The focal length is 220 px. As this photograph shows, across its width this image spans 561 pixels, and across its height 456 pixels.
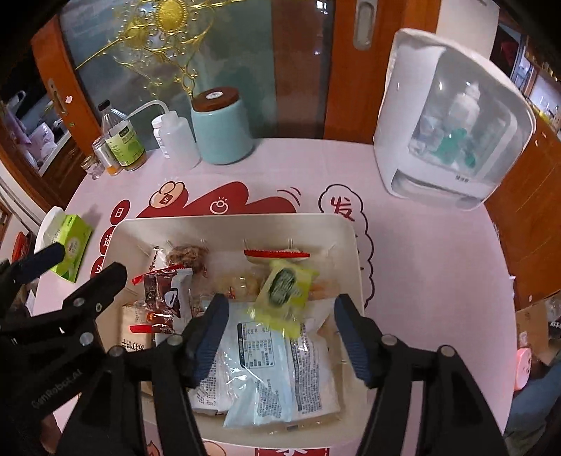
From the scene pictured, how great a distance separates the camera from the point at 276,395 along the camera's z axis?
6.05 inches

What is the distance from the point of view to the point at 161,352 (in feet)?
0.226

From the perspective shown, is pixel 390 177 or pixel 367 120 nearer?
pixel 390 177

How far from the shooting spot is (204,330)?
8.7 centimetres

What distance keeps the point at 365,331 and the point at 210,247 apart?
257mm

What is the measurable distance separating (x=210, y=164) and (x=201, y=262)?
0.225 meters

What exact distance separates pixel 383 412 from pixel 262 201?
1.112 feet

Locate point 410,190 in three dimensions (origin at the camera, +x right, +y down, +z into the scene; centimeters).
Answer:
(23.2, -9.1, 32.7)

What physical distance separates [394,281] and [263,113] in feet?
1.459

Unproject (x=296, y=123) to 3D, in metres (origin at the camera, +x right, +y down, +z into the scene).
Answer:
(0.036, -0.280, 0.456)

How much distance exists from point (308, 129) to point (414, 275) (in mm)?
397

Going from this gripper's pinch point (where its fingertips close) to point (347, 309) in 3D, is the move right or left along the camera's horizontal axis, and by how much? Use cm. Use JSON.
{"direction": "right", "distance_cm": 3.4}

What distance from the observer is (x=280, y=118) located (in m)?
0.449

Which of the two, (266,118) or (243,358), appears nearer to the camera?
(243,358)

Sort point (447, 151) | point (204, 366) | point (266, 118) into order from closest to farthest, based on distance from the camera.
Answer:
point (204, 366)
point (447, 151)
point (266, 118)

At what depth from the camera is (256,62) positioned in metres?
0.318

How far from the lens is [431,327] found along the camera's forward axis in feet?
0.806

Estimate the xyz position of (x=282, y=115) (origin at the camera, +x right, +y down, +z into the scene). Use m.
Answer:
(0.003, -0.296, 0.440)

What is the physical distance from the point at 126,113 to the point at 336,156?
545 mm

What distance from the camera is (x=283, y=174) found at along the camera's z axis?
38.3 centimetres

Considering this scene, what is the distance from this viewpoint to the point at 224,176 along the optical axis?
387 mm

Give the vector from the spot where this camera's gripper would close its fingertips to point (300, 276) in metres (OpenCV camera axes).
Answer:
(0.017, -0.003, 0.071)

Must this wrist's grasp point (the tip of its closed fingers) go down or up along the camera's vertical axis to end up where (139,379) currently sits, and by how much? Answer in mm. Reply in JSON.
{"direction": "down", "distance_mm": 21}

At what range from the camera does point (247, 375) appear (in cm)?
16.0

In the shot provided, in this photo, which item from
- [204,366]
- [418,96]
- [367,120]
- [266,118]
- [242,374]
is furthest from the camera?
[266,118]

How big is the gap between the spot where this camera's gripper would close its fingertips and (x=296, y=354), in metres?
0.070

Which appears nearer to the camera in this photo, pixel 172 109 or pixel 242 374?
pixel 242 374
